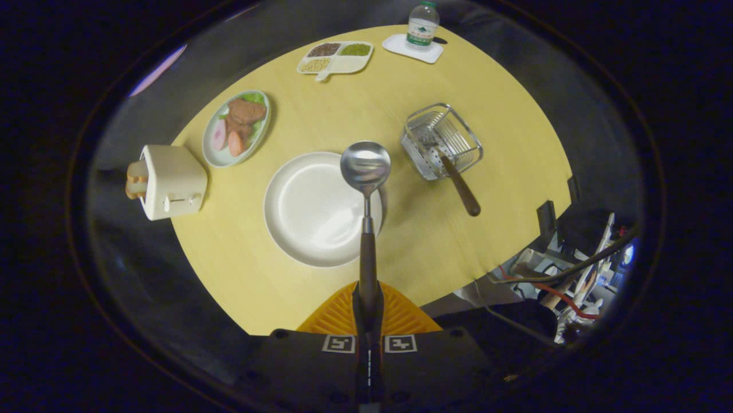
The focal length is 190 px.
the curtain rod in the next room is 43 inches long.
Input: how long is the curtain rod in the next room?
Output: the curtain rod is 43 inches long.
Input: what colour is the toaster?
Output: the toaster is a cream colour.
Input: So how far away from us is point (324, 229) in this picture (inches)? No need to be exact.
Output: ~12 inches.
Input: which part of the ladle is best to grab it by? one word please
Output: handle
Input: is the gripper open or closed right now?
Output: closed on a handle
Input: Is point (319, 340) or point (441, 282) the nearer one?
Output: Point (319, 340).
